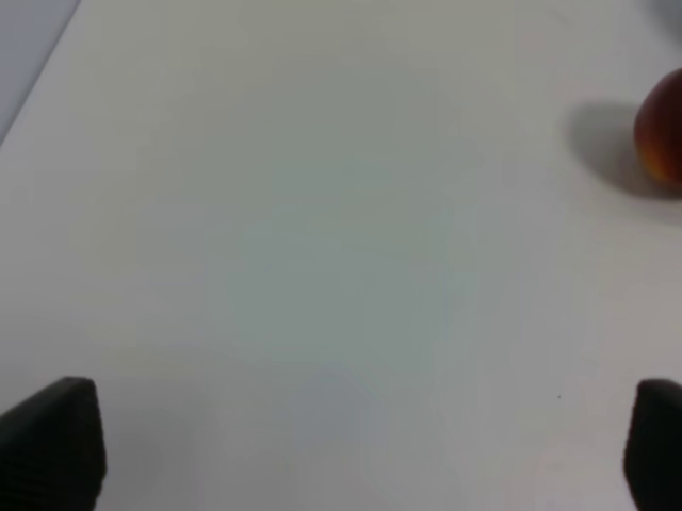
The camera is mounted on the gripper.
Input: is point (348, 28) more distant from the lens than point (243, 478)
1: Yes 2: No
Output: 1
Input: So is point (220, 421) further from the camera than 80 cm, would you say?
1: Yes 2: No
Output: 2
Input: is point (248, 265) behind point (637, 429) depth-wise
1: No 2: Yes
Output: 2
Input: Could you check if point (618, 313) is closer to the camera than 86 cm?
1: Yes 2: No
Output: 1
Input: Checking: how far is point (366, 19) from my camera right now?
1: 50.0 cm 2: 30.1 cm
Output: 1
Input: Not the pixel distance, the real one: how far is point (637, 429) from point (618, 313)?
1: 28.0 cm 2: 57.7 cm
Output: 1
